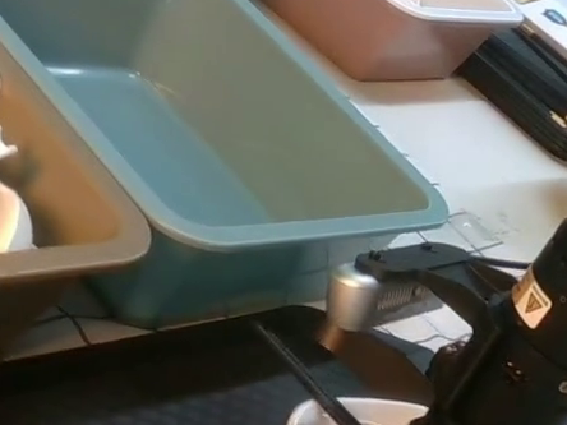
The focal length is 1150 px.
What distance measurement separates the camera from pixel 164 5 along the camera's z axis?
90.4cm

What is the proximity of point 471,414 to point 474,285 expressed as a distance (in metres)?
0.061

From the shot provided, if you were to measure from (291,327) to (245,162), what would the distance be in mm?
174

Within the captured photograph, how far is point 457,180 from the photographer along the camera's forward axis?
3.329ft

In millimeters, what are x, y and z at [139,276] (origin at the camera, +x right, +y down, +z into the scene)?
(-73, 33, 620)

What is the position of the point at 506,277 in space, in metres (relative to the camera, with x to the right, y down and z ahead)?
(0.102, 0.030, 0.527)

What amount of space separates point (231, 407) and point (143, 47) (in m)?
0.366

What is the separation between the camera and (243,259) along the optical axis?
629 millimetres

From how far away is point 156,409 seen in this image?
616mm

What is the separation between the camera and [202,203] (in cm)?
80.0

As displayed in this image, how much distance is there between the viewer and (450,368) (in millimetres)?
517

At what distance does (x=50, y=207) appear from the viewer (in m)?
0.603

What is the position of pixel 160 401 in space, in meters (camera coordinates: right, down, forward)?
(-0.063, 0.099, 0.620)

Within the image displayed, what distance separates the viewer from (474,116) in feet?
3.813

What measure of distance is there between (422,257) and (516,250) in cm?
41.7

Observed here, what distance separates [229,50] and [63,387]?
35.1cm

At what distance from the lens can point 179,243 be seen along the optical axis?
23.29 inches
